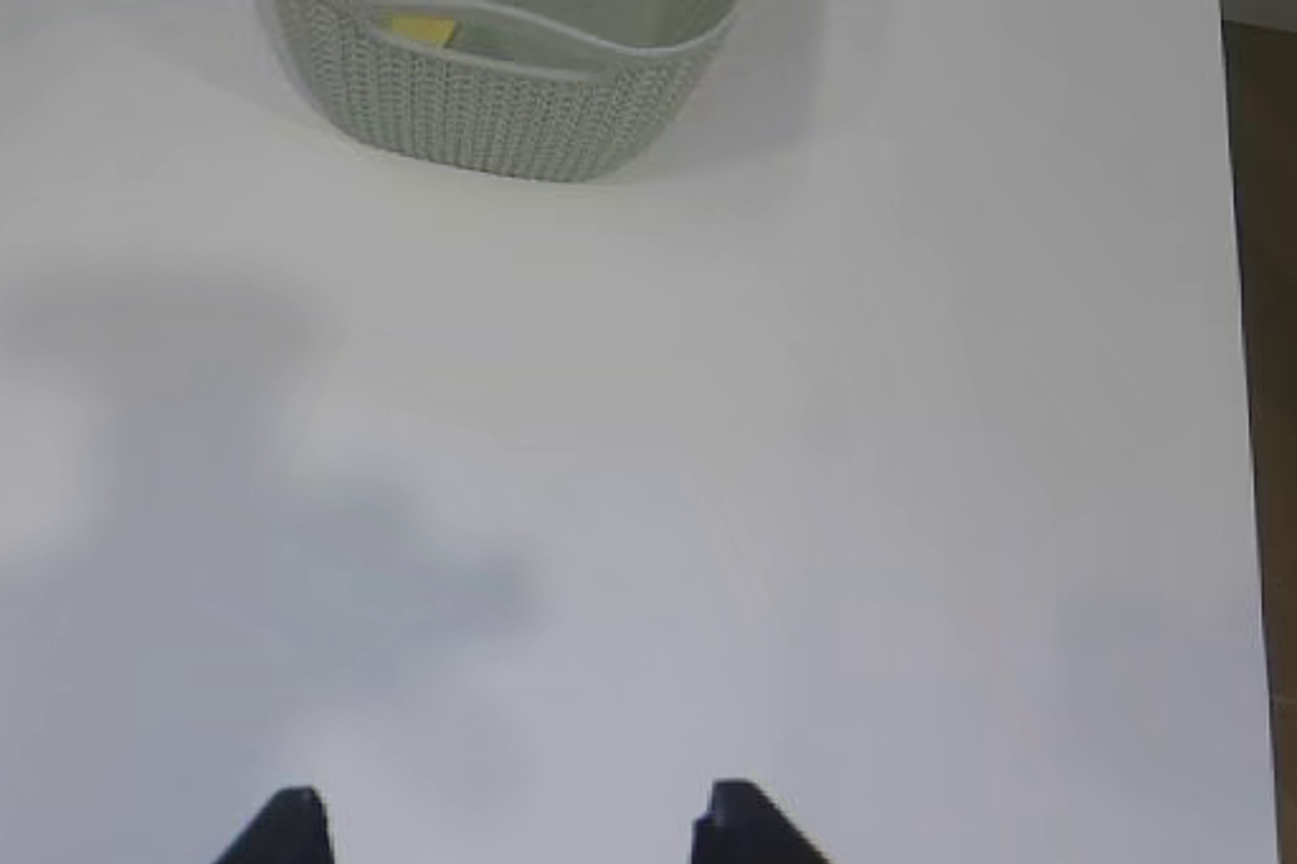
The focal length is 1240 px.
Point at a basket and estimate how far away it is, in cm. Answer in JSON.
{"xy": [550, 89], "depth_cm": 37.8}
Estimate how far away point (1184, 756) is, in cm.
42.0
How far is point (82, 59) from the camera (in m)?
0.441
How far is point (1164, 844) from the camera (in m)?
0.411
